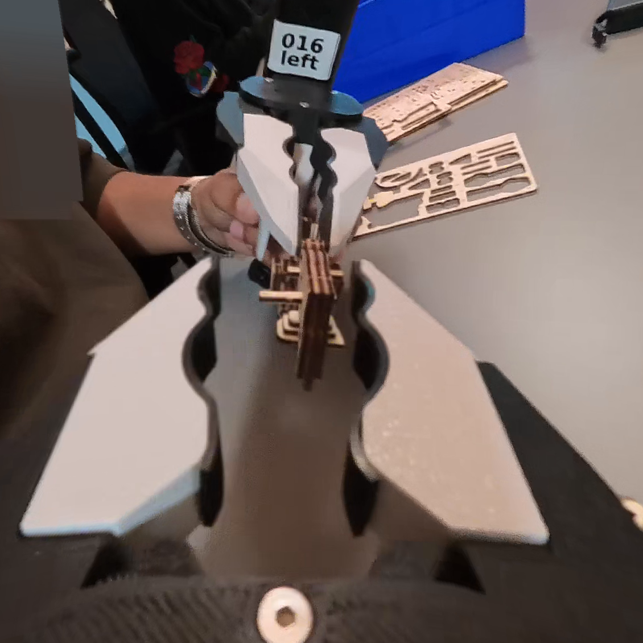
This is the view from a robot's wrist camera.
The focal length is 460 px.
point (391,437) camera distance: 8 cm
point (522,387) → point (560,187) length: 16 cm
point (602,464) depth from viewpoint: 19 cm
real distance point (391,437) to point (391,320): 3 cm
